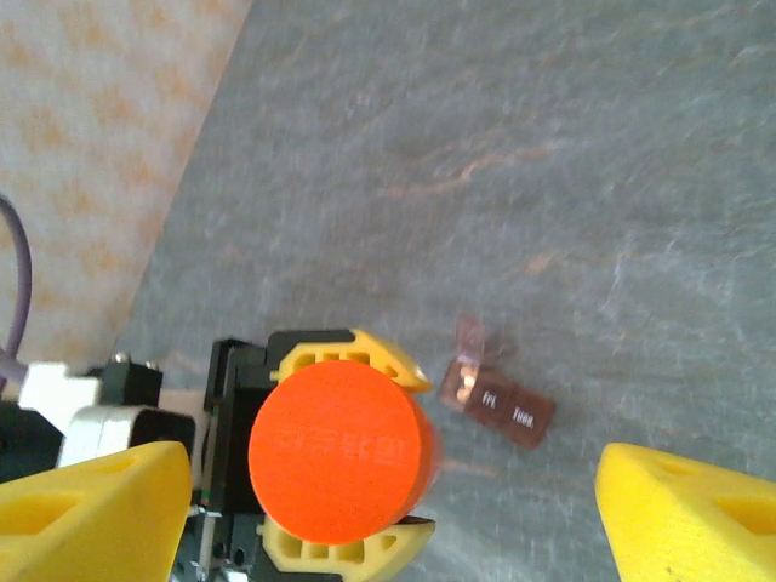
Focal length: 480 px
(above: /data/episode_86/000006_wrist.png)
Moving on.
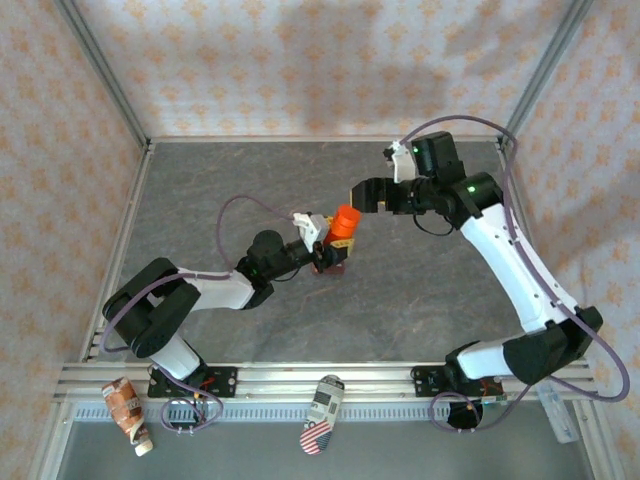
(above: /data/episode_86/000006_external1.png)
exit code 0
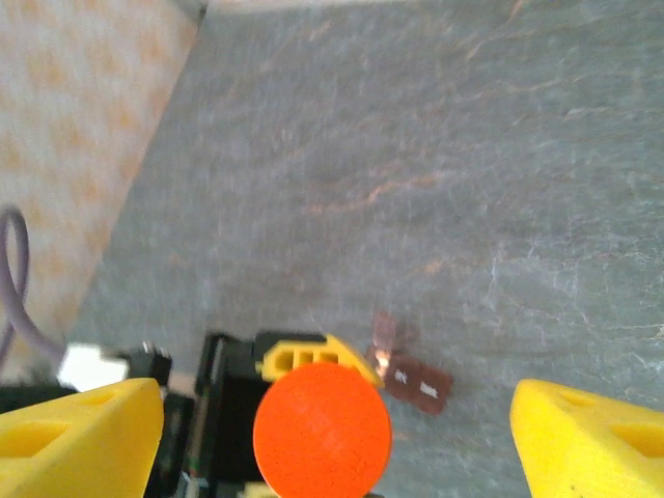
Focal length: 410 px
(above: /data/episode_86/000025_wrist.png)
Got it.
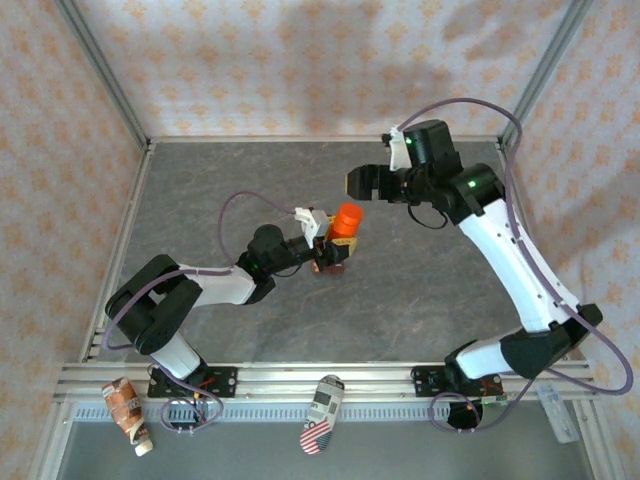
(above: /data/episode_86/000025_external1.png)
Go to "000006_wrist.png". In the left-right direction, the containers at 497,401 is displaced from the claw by 7.8 cm right.
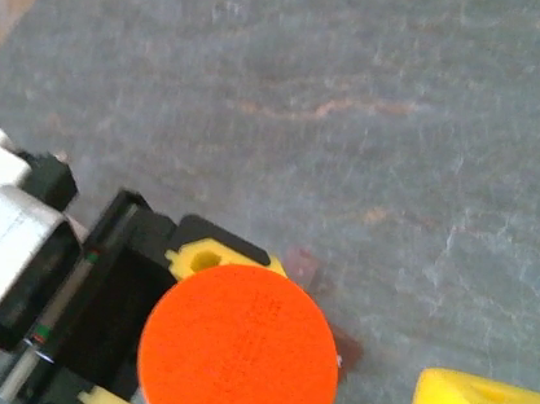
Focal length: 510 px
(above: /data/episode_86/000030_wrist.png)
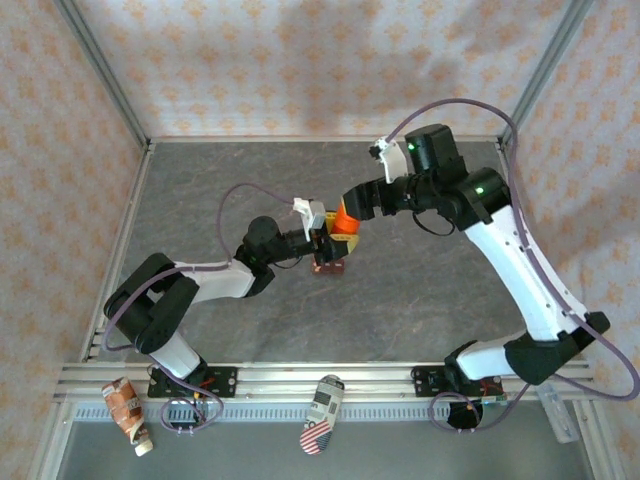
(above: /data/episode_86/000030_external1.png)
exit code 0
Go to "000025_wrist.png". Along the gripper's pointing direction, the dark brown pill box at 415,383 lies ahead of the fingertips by 21.3 cm.
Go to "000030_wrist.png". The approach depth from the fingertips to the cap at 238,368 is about 2.5 cm.
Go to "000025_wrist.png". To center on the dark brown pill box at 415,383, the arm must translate right.
